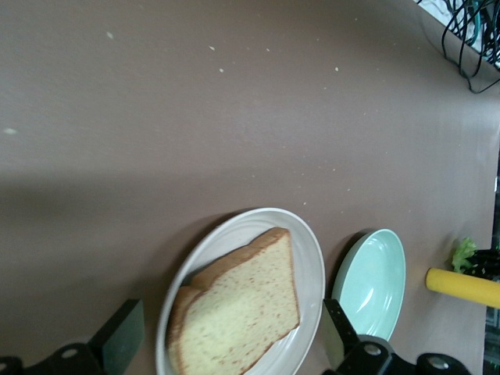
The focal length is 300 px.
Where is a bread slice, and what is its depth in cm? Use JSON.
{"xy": [238, 306], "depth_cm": 26.7}
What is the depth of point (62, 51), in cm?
18.8
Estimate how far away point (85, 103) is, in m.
0.20
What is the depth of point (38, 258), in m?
0.19
